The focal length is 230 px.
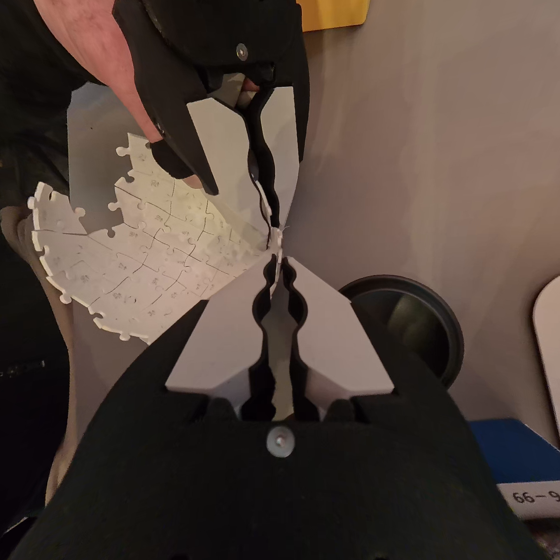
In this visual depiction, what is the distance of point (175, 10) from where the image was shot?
0.089m

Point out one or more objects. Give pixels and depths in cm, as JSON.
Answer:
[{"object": "blue box", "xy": [515, 454], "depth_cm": 11.4}]

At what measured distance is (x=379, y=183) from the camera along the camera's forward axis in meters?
0.169

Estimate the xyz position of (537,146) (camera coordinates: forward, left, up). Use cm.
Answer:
(14.1, -15.5, 8.0)

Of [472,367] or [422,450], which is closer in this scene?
[422,450]

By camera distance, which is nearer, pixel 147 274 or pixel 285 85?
pixel 285 85

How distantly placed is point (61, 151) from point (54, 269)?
170.5cm

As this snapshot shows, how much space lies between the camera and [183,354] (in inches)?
2.87

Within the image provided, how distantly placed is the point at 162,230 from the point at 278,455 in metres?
0.184

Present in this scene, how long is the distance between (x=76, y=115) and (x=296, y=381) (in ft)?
1.267

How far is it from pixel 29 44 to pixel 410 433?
0.243 metres

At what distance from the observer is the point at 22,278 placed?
29.8cm

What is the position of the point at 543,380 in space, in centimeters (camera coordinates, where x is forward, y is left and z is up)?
(13.7, -15.4, -5.9)

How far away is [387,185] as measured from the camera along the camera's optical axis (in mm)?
168

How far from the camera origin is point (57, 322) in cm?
30.3

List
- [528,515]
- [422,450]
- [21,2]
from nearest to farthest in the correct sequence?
1. [422,450]
2. [528,515]
3. [21,2]

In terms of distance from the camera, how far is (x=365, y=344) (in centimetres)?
7.7

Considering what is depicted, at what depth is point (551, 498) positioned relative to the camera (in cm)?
9.0
